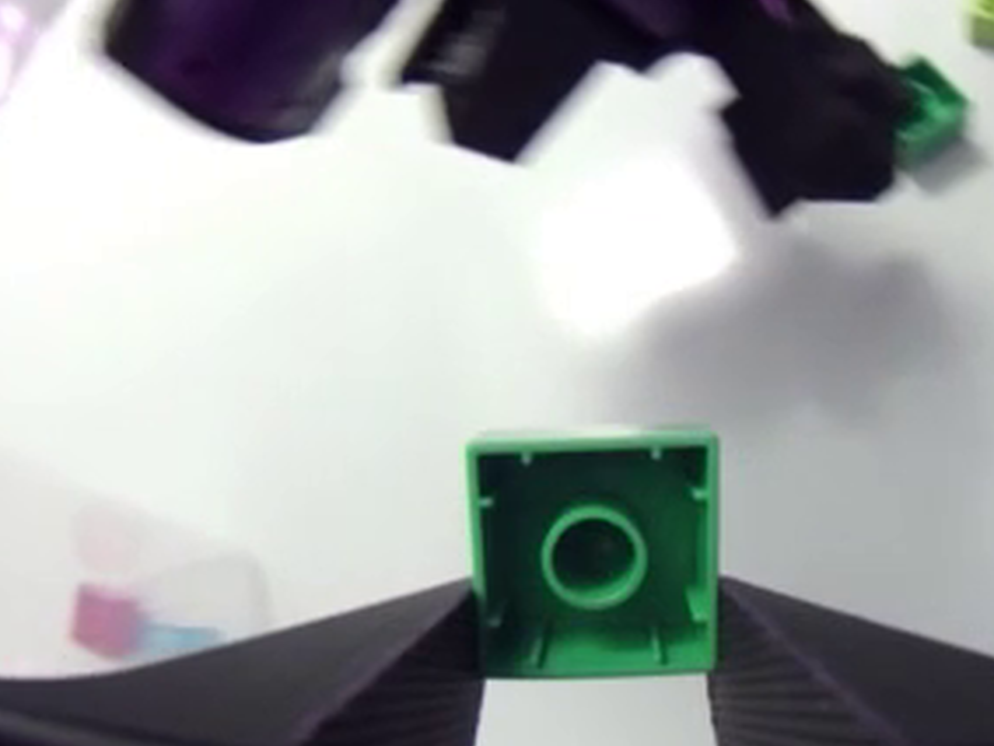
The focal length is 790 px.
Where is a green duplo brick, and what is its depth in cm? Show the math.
Position in the image: (596, 548)
Endpoints: (593, 439), (593, 677)
Size in the image = 677 - 439 = 238 px
Physical size ≈ 3.4 cm
Distance = focal length * physical size / size in the image = 790 * 3.4 / 238 = 11.3 cm
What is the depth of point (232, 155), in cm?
41.6
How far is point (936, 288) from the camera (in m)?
0.260
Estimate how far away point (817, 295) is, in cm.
27.4
